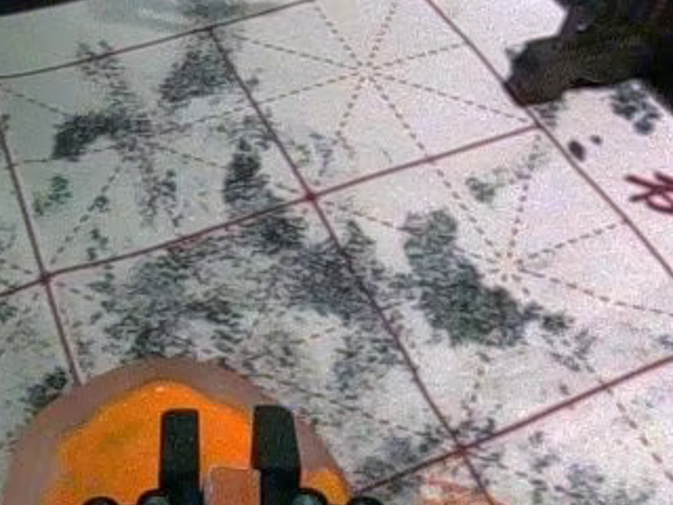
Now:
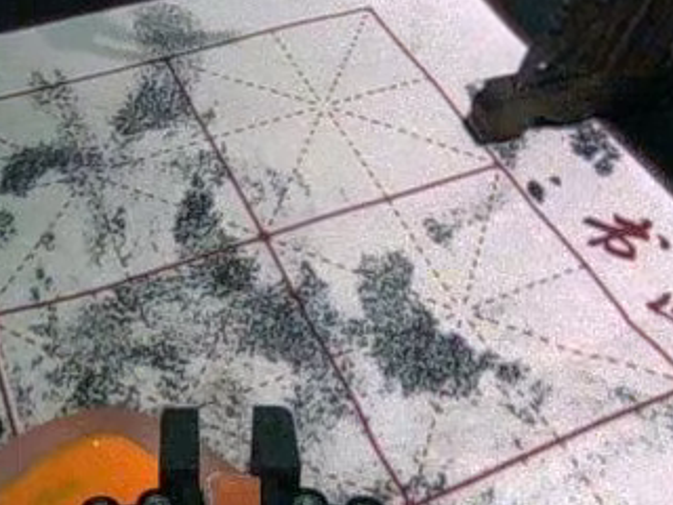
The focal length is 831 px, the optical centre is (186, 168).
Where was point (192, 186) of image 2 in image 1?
[239, 149]
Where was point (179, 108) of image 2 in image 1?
[224, 76]
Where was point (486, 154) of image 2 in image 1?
[527, 115]
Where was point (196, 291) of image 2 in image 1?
[246, 249]
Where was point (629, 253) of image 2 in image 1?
[671, 208]
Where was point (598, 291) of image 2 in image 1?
[640, 245]
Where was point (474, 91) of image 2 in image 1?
[513, 54]
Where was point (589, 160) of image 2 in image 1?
[629, 120]
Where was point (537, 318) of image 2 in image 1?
[581, 271]
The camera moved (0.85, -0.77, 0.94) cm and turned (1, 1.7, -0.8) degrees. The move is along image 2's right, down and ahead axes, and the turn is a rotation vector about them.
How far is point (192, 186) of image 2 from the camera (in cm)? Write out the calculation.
In image 1: (239, 149)
Lens distortion: small
Without the rotation = (239, 149) rotated by (-1, -1.7, 0.8) degrees = (214, 164)
Shift in x = 214 - 192 = 22 px
Pixels from centre = 214 - 186 = 28 px
Depth = (focal length * move right - pixels from centre * move ahead) / shift = (831 * 0.85 - 28 * 0.94) / 22 = (706.35 - 26.32) / 22 = 680.03 / 22 = 30.9 cm
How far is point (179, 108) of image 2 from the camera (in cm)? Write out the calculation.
In image 1: (224, 76)
Lens distortion: small
Without the rotation = (224, 76) rotated by (-1, -1.7, 0.8) degrees = (200, 91)
Shift in x = 200 - 179 = 21 px
Pixels from centre = 200 - 186 = 14 px
Depth = (focal length * move right - pixels from centre * move ahead) / shift = (831 * 0.85 - 14 * 0.94) / 21 = (706.35 - 13.16) / 21 = 693.19 / 21 = 33.0 cm
